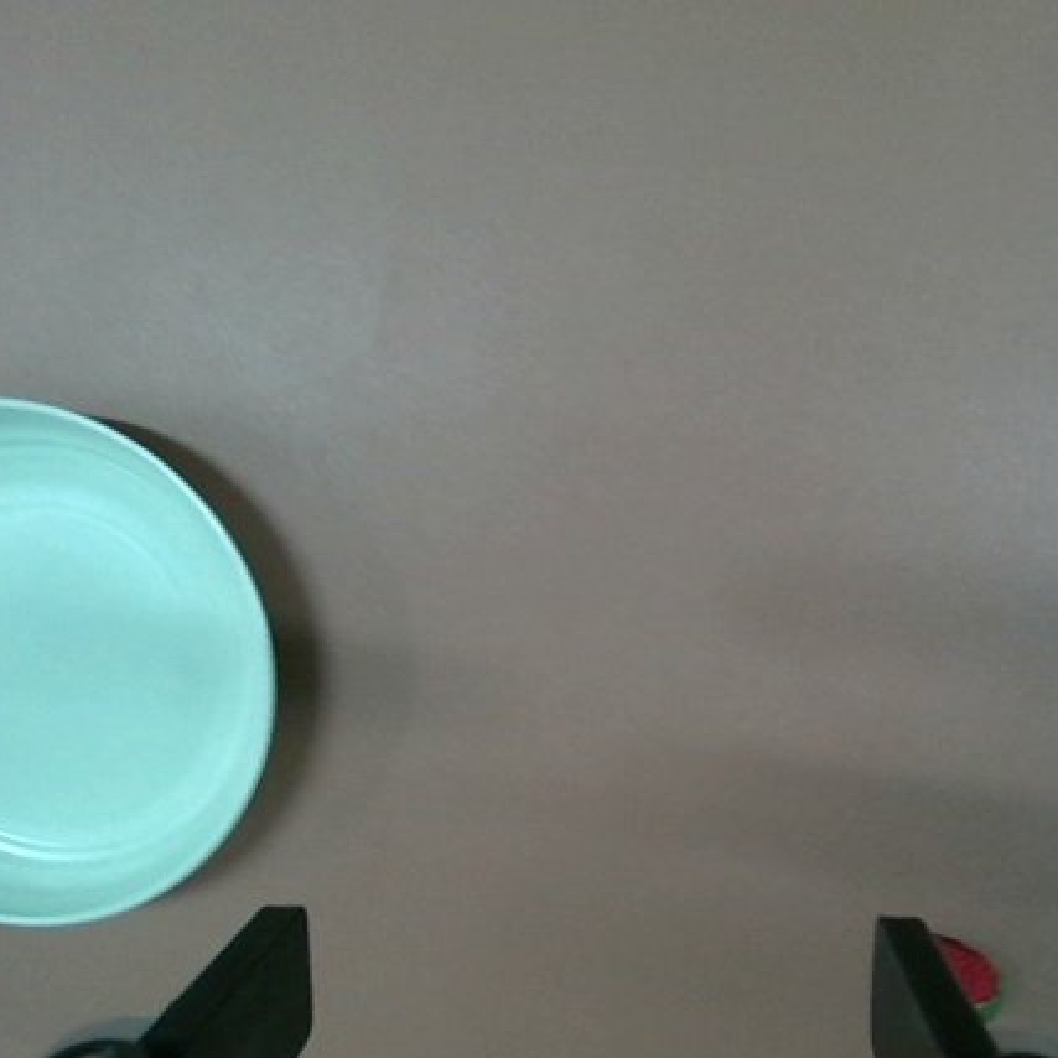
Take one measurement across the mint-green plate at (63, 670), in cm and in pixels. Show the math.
True span ≈ 19.4 cm
Edges: (63, 412), (63, 922)
Apparent span = 922 - 412 = 510 px
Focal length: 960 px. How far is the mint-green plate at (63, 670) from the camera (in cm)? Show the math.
Depth = focal length · true span / apparent span = 960 · 19.4 / 510 = 36.5 cm
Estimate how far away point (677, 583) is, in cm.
36.6
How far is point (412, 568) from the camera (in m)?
0.368
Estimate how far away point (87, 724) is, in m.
0.375
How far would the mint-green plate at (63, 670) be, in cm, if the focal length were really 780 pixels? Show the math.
Depth = focal length · true span / apparent span = 780 · 19.4 / 510 = 29.7 cm
